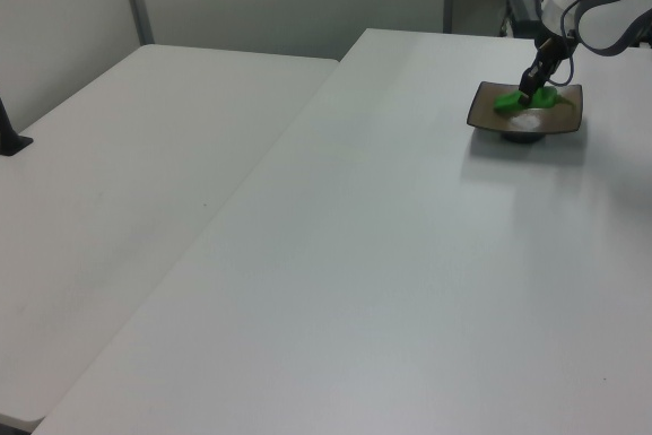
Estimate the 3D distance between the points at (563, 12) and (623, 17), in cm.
16.0
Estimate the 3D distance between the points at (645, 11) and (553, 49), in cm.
23.7
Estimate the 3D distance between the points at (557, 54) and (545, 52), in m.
0.022
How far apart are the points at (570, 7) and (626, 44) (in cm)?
14.8
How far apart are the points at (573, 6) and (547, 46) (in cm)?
9.6
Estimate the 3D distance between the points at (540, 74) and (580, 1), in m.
0.169
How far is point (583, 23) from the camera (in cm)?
106.3
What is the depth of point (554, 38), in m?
1.233
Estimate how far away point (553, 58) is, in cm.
124.6
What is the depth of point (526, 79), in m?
1.275
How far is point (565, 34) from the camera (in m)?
1.195
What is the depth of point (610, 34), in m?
1.042
